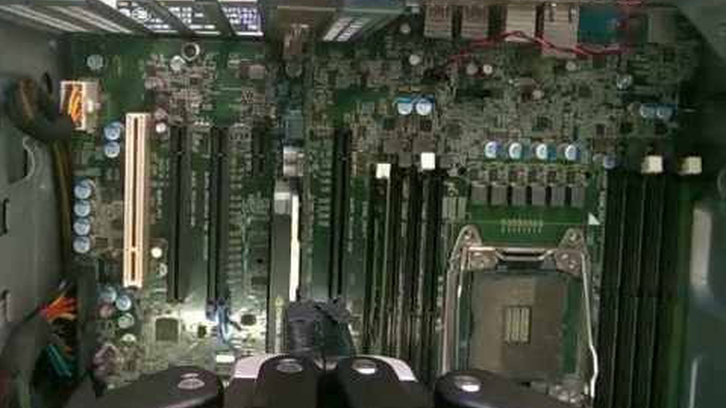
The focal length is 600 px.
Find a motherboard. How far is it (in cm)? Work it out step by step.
Pixel: (408, 173)
Edge pixels: (76, 188), (606, 205)
Apparent size = sqrt((606 - 76)^2 + (205 - 188)^2) = 530 px
Actual size: about 27.1 cm
Distance = focal length * actual size / apparent size = 600 * 27.1 / 530 = 30.7 cm
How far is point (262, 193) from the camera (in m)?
0.304
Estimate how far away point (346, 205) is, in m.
0.302
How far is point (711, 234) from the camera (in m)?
0.302
